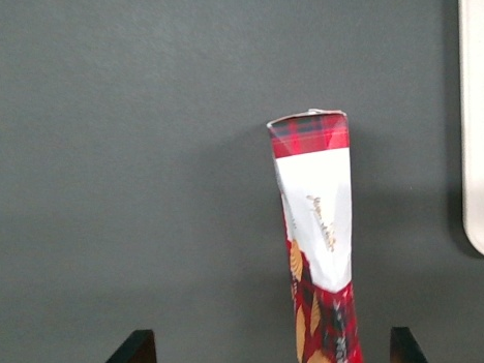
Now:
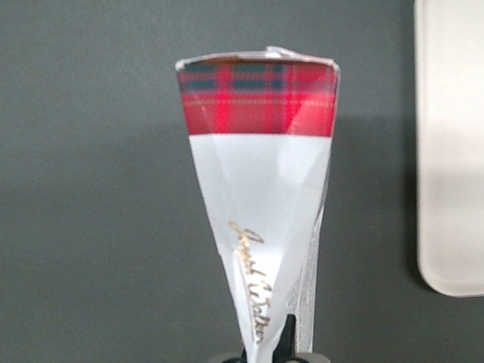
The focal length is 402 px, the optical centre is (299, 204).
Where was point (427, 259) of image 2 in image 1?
[474, 222]
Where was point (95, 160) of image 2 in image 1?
[107, 124]
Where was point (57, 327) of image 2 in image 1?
[63, 318]
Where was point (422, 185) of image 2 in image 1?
[466, 140]
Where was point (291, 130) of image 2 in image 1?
moved
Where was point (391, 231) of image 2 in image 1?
[433, 192]
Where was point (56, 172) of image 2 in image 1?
[62, 138]
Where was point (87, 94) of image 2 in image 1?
[98, 49]
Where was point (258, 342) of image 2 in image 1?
moved
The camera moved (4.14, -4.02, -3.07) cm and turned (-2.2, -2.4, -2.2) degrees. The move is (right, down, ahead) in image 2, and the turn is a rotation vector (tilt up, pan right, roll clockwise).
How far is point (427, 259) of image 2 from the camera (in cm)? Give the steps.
Same point in image 1: (474, 222)
Lens distortion: small
Without the rotation = (474, 222) rotated by (2.2, 2.4, 2.2) degrees = (494, 214)
Parallax in x = 494 - 427 = 67 px
Pixels from centre = 494 - 299 = 195 px
Depth = (focal length * move right - pixels from centre * move ahead) / parallax = (402 * 4.14 - 195 * (-3.07)) / 67 = (1664.28 - (-598.65)) / 67 = 2262.93 / 67 = 33.8 cm
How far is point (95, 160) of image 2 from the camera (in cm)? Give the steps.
Same point in image 1: (107, 124)
Lens distortion: small
Without the rotation = (107, 124) rotated by (2.2, 2.4, 2.2) degrees = (129, 103)
Parallax in y = 103 - 160 = -57 px
Pixels from centre = 103 - 204 = -101 px
Depth = (focal length * move down - pixels from centre * move ahead) / parallax = (402 * (-4.02) - (-101) * (-3.07)) / (-57) = (-1616.04 - 310.07) / (-57) = -1926.11 / (-57) = 33.8 cm
